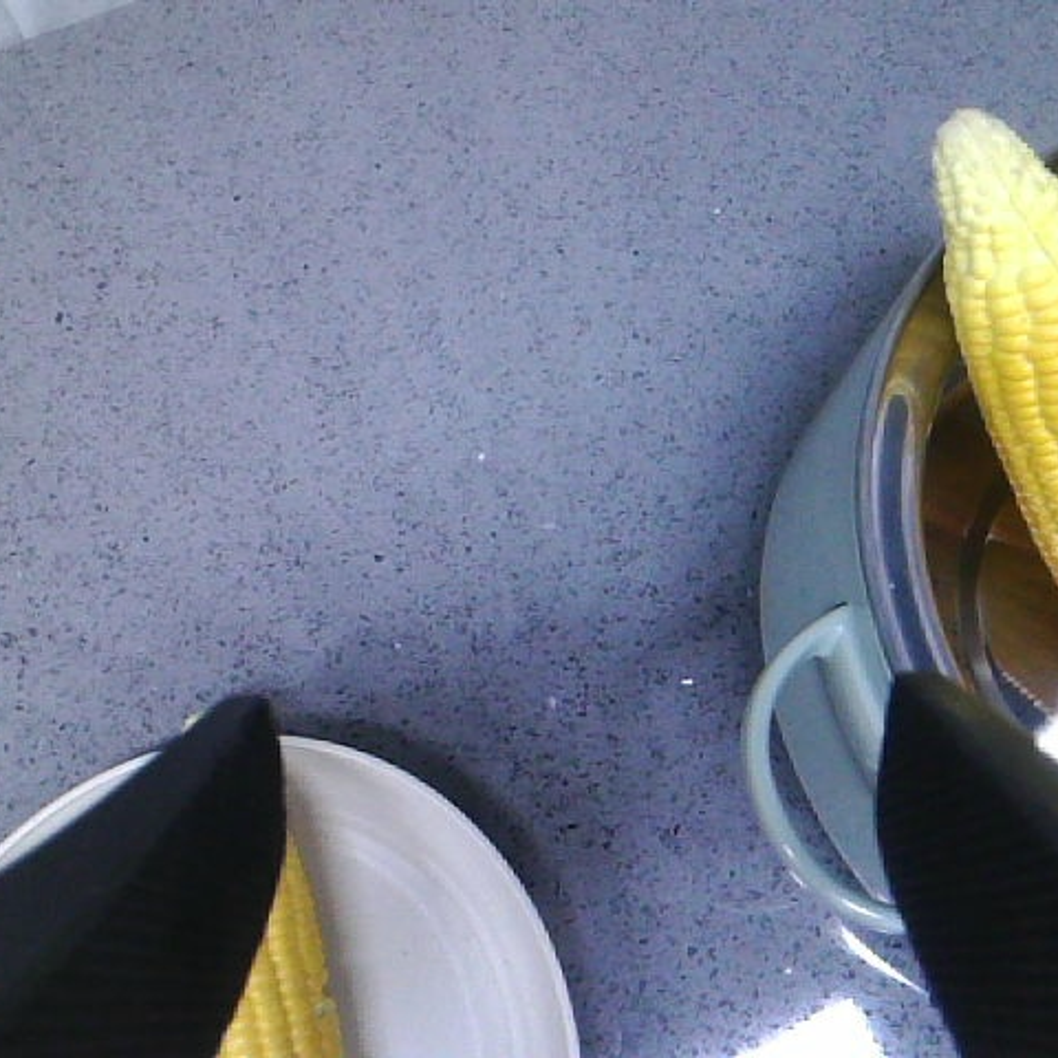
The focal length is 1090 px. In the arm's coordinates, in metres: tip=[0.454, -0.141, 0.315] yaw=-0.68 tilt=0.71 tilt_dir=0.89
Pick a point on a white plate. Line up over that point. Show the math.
White plate: pixel (444, 968)
Where the gripper would land: (559, 829)
Gap right in the picture ≈ -0.035 m
Gap up in the picture ≈ -0.041 m
Picture right, in the arm's axes = (cos(yaw), sin(yaw)) = (cos(-0.68), sin(-0.68)) = (0.778, -0.629)
Picture up, in the arm's axes = (-sin(yaw), cos(yaw)) = (0.629, 0.778)
Move = gap right · picture right + gap up · picture up = -0.035 · (0.778, -0.629) + (-0.041) · (0.629, 0.778) = (-0.053, -0.010) m
Target = tip + move = (0.454, -0.141) + (-0.053, -0.010) = (0.401, -0.151) m
Distance to move = √((-0.053)² + (-0.010)²) = 0.054 m
Lined up already (within 0.02 m)? 0.054 ≥ 0.02, so no
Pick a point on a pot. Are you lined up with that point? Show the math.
Pot: pixel (900, 567)
Where the gripper would land: (559, 829)
Gap right in the picture ≈ 0.074 m
Gap up in the picture ≈ 0.051 m
Picture right, in the arm's axes = (cos(yaw), sin(yaw)) = (cos(-0.68), sin(-0.68)) = (0.778, -0.629)
Picture up, in the arm's axes = (-sin(yaw), cos(yaw)) = (0.629, 0.778)
Move = gap right · picture right + gap up · picture up = 0.074 · (0.778, -0.629) + 0.051 · (0.629, 0.778) = (0.090, -0.007) m
Target = tip + move = (0.454, -0.141) + (0.090, -0.007) = (0.544, -0.148) m
Distance to move = √(0.090² + (-0.007)²) = 0.090 m
Lined up (within 0.02 m)? 0.090 ≥ 0.02, so no
